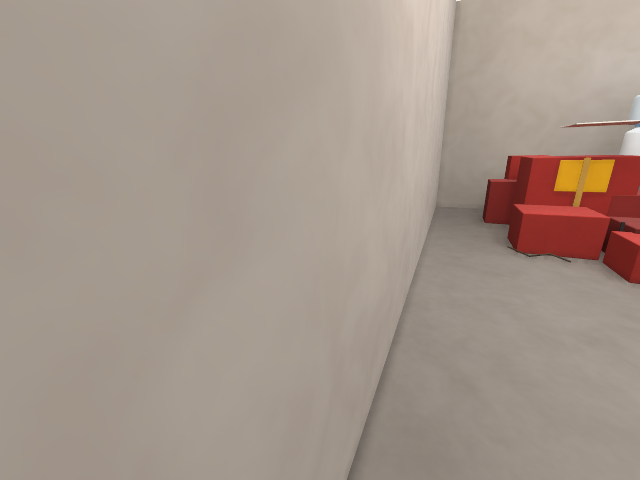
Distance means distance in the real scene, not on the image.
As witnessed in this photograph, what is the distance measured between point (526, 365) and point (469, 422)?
481mm

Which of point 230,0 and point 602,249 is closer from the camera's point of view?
point 230,0

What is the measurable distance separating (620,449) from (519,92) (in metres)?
4.608

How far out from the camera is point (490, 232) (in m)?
3.294

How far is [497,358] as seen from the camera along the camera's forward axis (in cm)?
130.9

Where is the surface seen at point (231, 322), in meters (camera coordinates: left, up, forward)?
(0.093, -0.087, 0.292)

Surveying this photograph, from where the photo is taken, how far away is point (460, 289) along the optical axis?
6.451 feet

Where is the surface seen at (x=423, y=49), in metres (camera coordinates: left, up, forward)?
(-0.525, 0.965, 1.410)

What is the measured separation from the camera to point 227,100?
256 millimetres

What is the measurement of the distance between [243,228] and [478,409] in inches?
47.77

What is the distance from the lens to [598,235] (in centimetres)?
234.7

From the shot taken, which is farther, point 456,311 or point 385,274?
point 456,311

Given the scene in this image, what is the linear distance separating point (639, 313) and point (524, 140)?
3372mm

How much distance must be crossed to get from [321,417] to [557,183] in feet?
11.065

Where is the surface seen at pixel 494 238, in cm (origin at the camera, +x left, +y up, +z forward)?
(-192.5, 1.7, 306.9)

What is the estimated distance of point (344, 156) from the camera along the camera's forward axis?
21.43 inches

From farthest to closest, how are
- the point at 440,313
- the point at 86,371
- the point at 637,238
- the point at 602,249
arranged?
the point at 602,249, the point at 637,238, the point at 440,313, the point at 86,371

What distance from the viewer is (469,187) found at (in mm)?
4617

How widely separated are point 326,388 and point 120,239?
532mm

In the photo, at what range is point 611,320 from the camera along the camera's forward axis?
157.2 cm

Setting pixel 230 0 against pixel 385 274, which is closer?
pixel 230 0

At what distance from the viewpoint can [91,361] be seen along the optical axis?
0.175m

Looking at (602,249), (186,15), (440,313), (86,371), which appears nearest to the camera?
(86,371)
